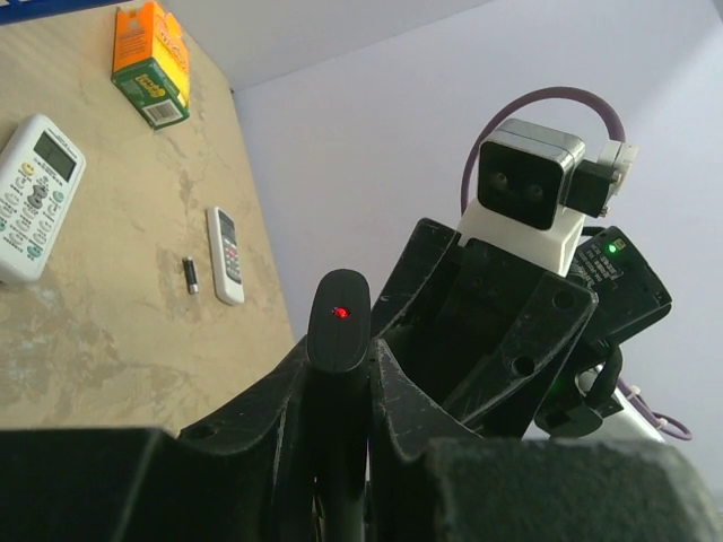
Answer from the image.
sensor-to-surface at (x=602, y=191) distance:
7.5 inches
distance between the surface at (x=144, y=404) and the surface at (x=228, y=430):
13.6 inches
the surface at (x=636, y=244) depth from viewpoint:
30.8 inches
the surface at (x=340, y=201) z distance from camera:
34.2 inches
